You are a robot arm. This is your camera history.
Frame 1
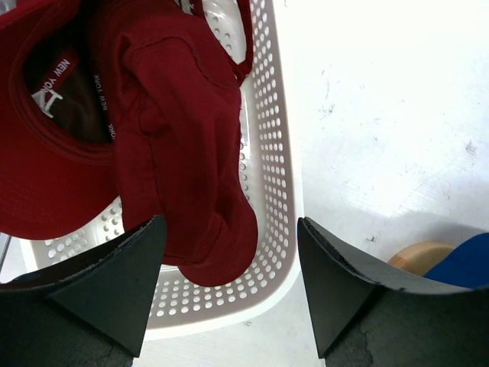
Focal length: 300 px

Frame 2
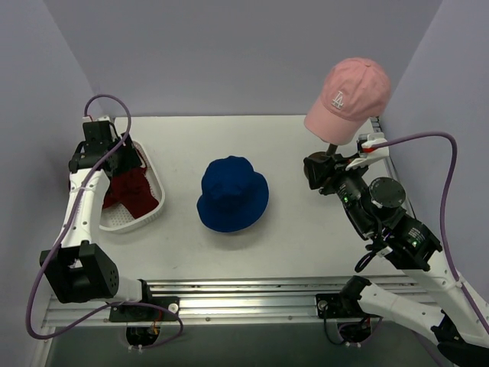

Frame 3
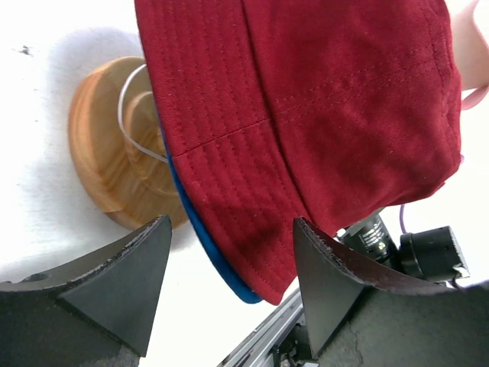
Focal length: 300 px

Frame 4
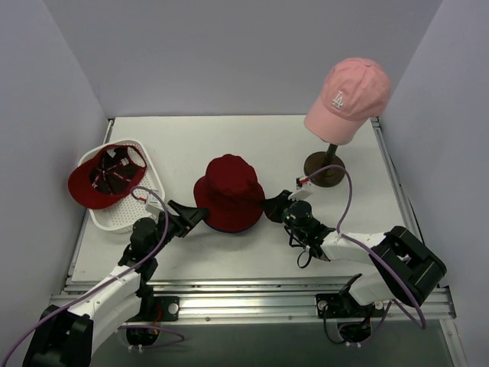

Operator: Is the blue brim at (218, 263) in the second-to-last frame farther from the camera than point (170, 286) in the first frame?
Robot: no
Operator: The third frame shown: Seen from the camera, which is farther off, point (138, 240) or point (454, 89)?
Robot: point (454, 89)
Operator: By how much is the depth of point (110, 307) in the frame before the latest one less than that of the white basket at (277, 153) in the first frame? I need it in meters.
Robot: 0.207 m
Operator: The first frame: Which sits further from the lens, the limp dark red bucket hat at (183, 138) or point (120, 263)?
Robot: the limp dark red bucket hat at (183, 138)
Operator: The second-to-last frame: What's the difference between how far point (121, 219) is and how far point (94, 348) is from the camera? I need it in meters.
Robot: 0.159 m
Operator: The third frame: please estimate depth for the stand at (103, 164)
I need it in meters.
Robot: 0.210 m
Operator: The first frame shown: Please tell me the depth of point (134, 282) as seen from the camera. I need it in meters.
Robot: 0.106 m
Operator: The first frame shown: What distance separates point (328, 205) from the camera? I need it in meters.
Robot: 0.365 m
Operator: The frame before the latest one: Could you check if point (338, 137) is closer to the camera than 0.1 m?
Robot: no
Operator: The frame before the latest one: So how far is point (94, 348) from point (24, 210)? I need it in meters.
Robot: 0.144 m
